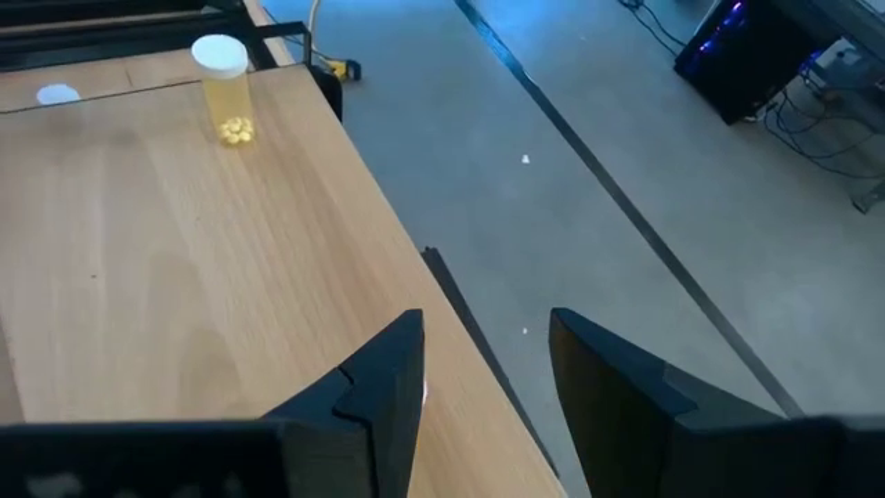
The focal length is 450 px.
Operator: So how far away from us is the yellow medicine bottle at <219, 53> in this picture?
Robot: It's 233 mm away.
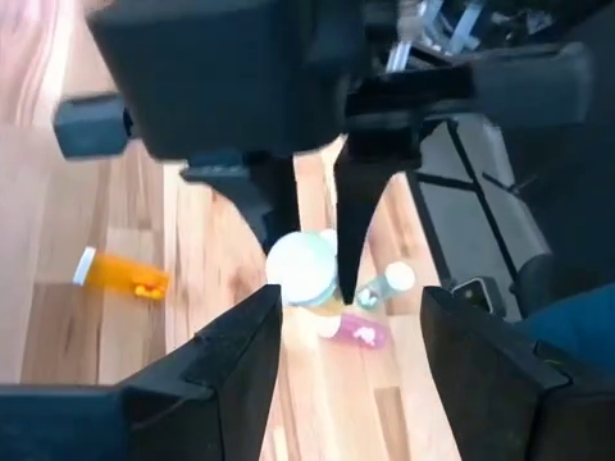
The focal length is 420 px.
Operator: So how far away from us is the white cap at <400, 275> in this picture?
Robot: It's 376 mm away.
